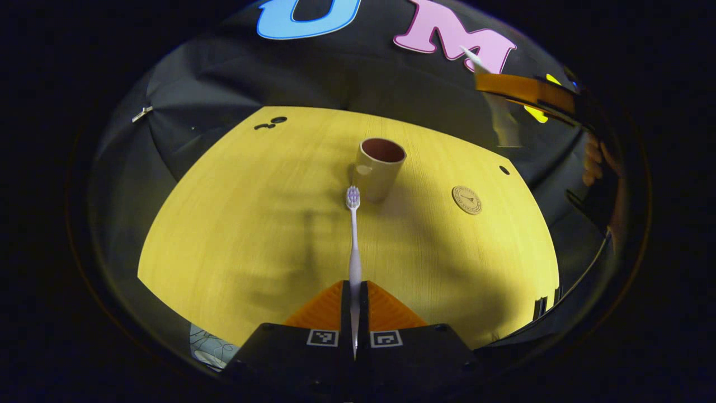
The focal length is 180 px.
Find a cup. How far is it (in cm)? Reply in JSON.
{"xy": [381, 155], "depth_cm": 30.7}
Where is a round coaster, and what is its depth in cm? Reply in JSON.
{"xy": [466, 199], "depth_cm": 37.0}
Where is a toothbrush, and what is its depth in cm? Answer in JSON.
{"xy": [351, 193], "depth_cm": 18.2}
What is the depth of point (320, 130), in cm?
44.0
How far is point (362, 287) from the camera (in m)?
0.130
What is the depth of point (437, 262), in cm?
26.5
